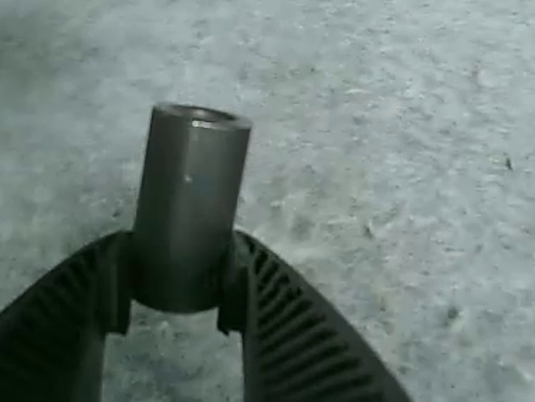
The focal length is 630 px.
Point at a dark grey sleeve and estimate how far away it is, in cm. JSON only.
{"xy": [190, 200], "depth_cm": 11.9}
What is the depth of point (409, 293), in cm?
21.8
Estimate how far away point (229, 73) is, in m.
0.304
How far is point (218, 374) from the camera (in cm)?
19.6
